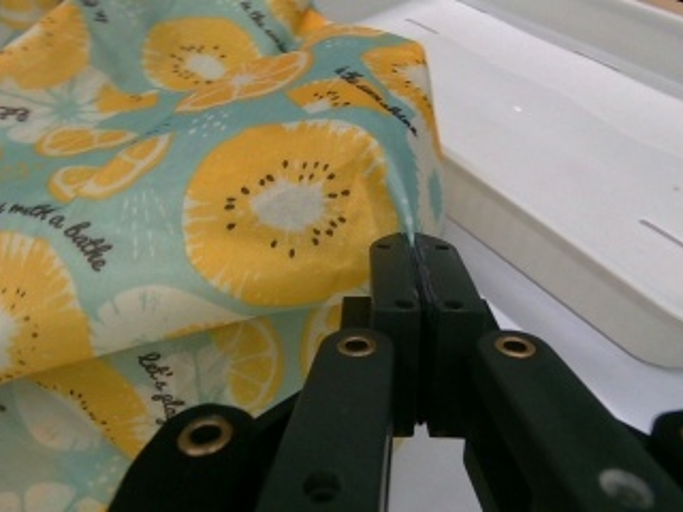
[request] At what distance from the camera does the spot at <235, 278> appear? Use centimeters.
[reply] Roughly 12.2 cm from the viewpoint.
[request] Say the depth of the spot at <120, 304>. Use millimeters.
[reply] 122 mm from the camera.
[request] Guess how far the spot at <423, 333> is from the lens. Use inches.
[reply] The camera is 3.2 in from the spot at <423, 333>.
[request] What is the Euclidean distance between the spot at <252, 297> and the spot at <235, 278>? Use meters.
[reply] Around 0.007 m, point to point.
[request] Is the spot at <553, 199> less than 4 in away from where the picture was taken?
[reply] no
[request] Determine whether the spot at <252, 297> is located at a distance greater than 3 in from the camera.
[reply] yes
